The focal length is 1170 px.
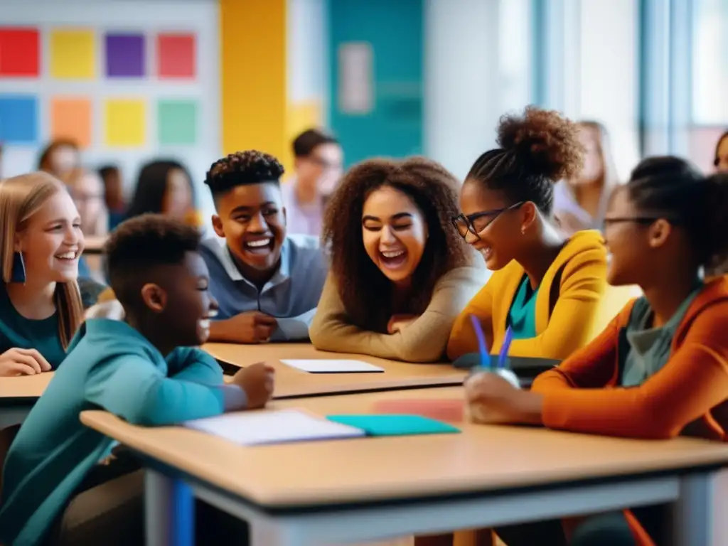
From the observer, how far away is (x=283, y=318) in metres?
3.65

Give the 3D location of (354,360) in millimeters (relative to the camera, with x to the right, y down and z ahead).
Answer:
(-25, 228, 3033)

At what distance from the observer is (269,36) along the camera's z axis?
30.3 ft

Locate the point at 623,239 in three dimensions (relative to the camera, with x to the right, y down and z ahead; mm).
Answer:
(455, -59, 2043)

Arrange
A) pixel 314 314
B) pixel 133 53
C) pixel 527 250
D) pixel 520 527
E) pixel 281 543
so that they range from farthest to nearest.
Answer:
pixel 133 53, pixel 314 314, pixel 527 250, pixel 520 527, pixel 281 543

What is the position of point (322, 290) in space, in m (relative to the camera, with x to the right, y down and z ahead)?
(-0.13, 0.06, 3.70)

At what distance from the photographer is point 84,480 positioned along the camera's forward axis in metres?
2.30

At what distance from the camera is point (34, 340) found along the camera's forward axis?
302cm

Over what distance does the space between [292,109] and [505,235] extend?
271 inches

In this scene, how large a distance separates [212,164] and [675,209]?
1799mm

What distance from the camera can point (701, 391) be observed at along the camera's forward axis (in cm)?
192

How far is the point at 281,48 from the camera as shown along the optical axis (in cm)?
926

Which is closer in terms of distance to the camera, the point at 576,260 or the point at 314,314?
the point at 576,260

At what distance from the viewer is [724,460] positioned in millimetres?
1856

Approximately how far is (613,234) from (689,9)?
205 inches

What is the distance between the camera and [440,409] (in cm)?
230

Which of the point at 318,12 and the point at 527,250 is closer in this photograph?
the point at 527,250

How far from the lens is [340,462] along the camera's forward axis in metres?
1.79

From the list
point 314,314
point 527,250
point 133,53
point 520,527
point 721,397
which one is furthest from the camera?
point 133,53

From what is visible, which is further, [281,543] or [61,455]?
[61,455]

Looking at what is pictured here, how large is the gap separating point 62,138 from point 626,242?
693 cm

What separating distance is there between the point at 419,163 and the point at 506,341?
1.08m

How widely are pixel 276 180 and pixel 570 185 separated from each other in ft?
9.42
